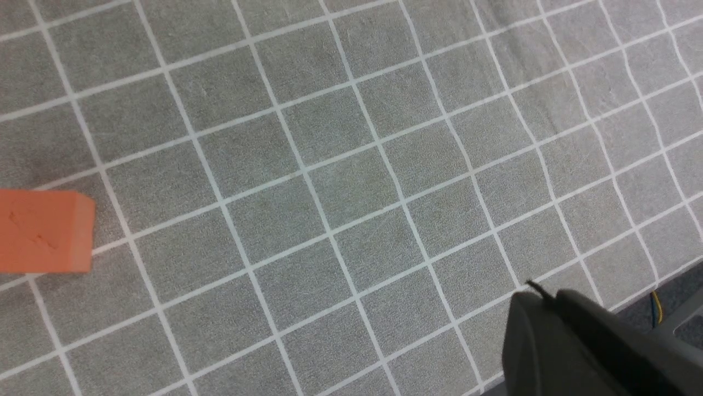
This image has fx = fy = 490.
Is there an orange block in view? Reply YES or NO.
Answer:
YES
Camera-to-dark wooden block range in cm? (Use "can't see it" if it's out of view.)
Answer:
can't see it
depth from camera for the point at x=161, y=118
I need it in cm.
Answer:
~26.7 cm
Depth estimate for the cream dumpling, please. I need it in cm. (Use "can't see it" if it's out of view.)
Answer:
can't see it
